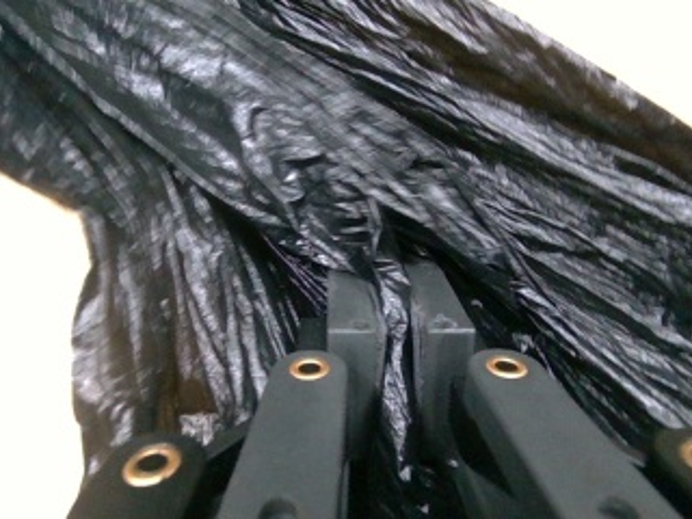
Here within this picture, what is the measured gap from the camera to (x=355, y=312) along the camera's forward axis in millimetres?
85

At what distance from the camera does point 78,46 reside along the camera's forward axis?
16.3 cm

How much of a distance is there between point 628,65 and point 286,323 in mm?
147

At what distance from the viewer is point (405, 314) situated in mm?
90

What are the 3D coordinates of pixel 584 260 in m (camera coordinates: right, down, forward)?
(0.059, 0.000, 0.116)

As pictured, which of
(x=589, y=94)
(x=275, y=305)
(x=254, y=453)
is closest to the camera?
(x=254, y=453)

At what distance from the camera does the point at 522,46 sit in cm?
14.2

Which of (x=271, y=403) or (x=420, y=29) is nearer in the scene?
(x=271, y=403)

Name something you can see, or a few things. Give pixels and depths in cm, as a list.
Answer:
- bag [318, 141]: 13.0 cm

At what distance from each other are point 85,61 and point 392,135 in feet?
0.364

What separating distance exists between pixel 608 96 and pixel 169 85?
13.4cm

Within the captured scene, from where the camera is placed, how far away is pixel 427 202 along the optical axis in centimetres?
11.9

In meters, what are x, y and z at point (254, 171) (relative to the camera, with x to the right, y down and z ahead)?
(-0.024, -0.023, 0.125)

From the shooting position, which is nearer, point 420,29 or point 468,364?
point 468,364

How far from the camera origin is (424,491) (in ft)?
0.262

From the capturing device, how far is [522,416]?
6.0 centimetres

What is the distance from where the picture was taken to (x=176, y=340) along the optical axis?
3.98 inches
